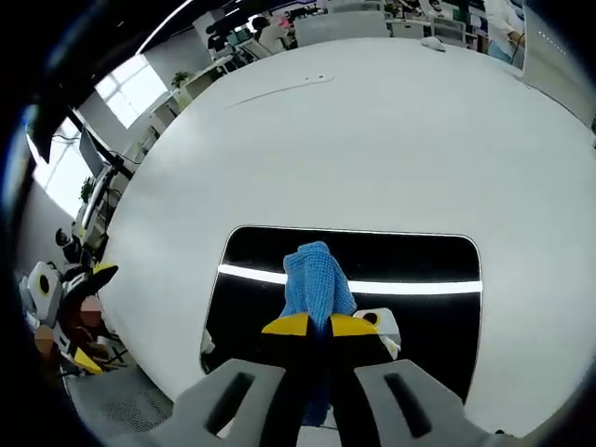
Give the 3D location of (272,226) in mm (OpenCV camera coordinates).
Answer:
(-34, 1, 182)

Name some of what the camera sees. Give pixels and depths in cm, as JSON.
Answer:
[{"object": "knitted blue cloth", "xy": [317, 279], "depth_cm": 10.7}]

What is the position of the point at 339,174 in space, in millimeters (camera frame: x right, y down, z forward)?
(32, -52, 193)

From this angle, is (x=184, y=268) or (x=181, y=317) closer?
(x=181, y=317)

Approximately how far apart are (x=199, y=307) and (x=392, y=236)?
0.195 meters

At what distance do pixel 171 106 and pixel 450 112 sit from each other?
5020 mm

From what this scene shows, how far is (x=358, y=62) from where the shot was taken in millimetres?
364

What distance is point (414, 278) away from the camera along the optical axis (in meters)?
0.122

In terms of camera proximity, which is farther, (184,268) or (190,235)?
(190,235)

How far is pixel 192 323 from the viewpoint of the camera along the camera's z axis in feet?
0.524

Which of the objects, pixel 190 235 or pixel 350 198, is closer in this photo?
pixel 350 198

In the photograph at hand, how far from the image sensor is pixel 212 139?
34.1 cm

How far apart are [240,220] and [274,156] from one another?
0.095 metres

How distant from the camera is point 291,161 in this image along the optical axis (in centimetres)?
22.4

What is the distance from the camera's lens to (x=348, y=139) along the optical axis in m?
0.217

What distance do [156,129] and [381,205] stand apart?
5.038 m

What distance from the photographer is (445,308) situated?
0.104 metres

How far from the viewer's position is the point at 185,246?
0.214 m
